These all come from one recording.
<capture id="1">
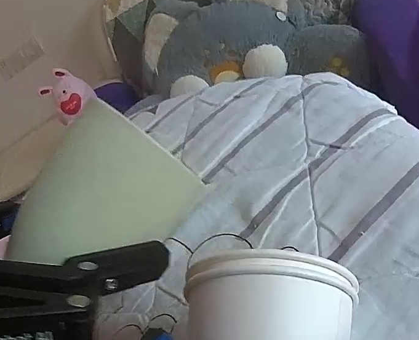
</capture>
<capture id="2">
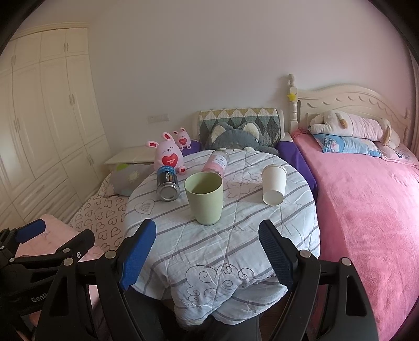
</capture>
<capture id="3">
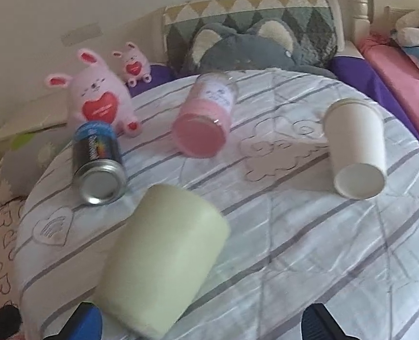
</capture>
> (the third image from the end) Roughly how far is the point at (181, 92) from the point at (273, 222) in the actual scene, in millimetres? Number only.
651
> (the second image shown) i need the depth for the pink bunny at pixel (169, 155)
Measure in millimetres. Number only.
547
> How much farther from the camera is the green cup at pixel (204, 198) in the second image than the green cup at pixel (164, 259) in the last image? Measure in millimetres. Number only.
108
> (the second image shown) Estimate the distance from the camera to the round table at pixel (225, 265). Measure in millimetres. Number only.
261
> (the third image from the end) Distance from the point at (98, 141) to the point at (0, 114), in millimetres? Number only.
1651
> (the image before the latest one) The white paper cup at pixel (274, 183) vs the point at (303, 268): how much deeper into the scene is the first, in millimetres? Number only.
296
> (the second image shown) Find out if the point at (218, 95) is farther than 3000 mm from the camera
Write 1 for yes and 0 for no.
0
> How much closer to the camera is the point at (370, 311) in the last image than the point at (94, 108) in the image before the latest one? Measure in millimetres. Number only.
1443
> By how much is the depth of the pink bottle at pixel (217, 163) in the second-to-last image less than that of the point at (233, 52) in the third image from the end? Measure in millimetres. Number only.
317
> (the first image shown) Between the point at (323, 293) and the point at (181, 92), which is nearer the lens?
point at (323, 293)
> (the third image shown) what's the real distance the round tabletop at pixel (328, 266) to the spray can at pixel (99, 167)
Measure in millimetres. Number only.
246
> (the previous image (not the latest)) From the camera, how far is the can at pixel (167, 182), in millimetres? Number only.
422
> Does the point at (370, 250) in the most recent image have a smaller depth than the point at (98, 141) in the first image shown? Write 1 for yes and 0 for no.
0
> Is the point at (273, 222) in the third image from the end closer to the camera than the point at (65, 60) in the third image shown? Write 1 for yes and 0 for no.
1
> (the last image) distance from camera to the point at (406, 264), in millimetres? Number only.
205
